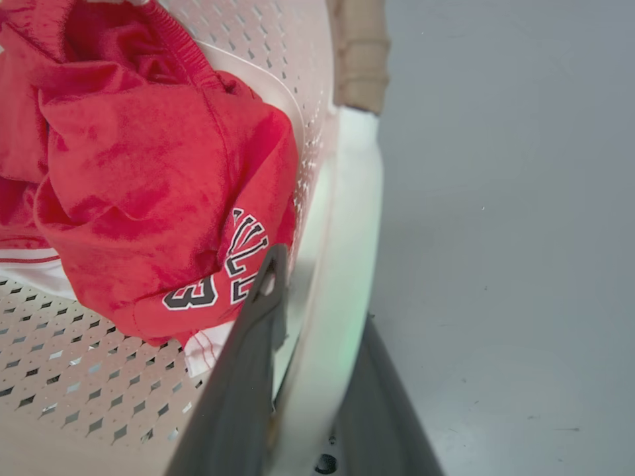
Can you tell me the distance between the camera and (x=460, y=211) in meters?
0.28

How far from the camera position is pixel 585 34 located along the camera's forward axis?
34.3 centimetres

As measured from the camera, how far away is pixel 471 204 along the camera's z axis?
0.29 metres

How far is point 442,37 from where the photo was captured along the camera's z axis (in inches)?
13.39

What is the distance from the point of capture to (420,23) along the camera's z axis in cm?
34.2

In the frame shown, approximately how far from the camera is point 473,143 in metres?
0.29

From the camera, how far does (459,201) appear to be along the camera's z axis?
28.5 cm

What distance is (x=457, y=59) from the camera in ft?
1.08
